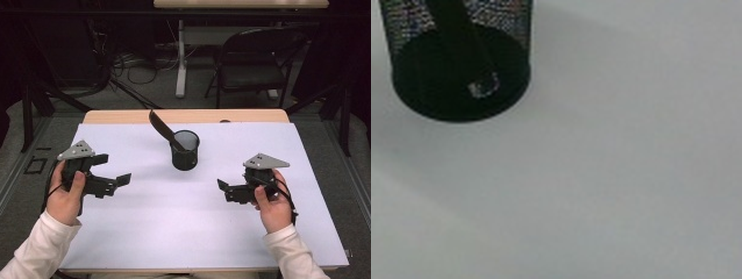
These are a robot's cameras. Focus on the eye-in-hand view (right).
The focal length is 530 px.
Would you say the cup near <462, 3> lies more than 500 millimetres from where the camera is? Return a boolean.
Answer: false
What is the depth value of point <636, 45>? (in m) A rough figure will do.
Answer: 0.34 metres
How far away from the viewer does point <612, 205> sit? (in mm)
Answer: 262 millimetres
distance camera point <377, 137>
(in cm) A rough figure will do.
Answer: 28 centimetres
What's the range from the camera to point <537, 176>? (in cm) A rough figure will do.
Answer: 27 centimetres
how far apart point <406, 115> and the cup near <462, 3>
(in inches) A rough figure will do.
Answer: 3 inches
